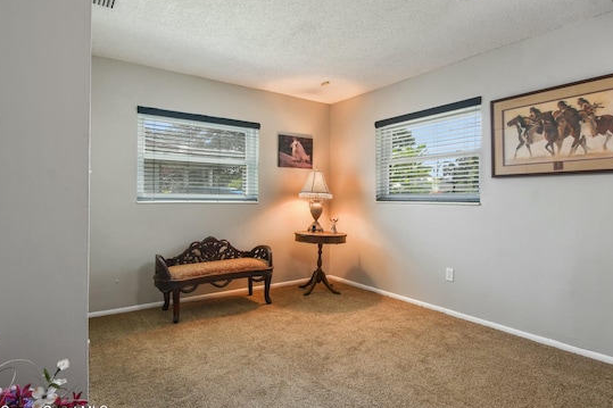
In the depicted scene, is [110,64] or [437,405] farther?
[110,64]

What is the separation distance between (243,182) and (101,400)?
266cm

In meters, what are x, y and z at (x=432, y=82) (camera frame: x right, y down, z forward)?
(1.29, -1.24, 3.63)

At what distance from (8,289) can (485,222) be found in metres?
3.22

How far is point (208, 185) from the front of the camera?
13.5 ft

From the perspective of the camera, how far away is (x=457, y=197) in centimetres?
345

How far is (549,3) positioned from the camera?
232 cm

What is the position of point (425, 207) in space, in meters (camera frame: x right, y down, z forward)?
(1.23, 0.03, 3.71)

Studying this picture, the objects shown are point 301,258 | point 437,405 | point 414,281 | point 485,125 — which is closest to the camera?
point 437,405

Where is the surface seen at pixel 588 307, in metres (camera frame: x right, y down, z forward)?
(2.00, 0.73, 2.53)

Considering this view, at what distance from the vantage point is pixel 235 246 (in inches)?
166

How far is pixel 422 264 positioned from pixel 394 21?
7.66 feet

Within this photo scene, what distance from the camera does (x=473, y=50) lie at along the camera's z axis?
3.12m

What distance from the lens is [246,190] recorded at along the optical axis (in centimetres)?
434

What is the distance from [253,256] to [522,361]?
8.91ft

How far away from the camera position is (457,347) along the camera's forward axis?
2.71 m

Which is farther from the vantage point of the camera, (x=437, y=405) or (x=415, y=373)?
(x=415, y=373)

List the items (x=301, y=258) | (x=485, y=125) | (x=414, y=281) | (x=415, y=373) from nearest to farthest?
(x=415, y=373)
(x=485, y=125)
(x=414, y=281)
(x=301, y=258)

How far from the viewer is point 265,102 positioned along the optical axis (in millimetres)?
4410

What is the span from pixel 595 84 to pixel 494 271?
162 centimetres

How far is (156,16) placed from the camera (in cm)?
263

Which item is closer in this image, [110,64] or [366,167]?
[110,64]

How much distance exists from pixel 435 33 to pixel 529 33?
0.74 metres
